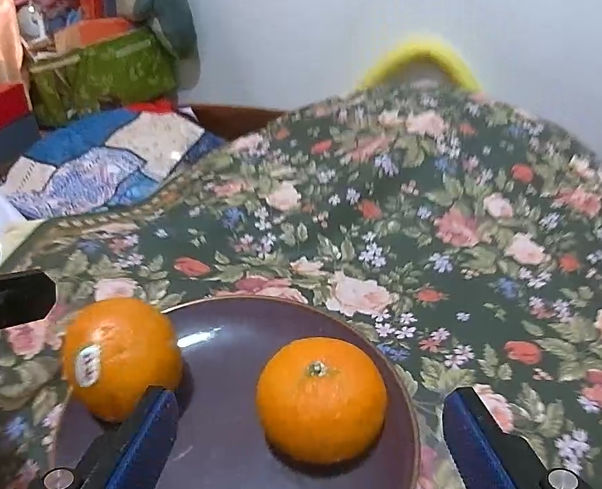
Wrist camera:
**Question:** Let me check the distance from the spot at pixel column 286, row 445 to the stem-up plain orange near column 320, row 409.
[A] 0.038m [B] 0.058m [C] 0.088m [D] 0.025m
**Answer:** D

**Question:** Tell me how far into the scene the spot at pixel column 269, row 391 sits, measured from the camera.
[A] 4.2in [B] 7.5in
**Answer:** B

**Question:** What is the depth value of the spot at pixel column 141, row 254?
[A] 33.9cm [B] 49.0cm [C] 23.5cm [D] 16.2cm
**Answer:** A

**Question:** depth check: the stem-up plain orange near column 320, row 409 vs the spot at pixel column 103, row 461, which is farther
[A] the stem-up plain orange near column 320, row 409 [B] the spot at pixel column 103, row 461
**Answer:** A

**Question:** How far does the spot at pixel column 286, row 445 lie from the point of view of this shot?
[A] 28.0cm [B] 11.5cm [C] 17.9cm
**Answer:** C

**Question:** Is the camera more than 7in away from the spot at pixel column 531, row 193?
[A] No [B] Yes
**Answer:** B

